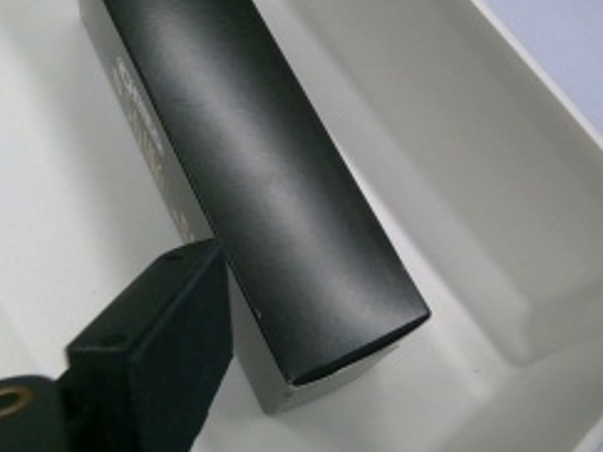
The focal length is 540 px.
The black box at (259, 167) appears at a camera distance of 168 mm.
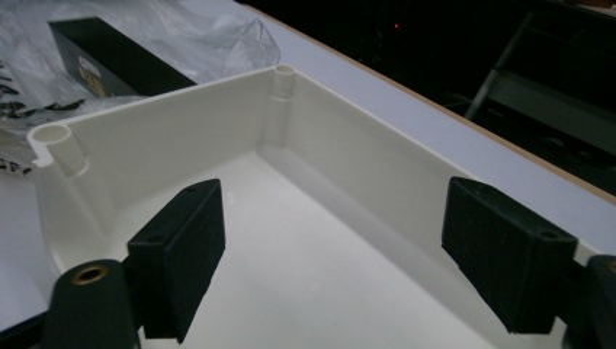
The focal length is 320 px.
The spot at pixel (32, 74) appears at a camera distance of 267 mm.
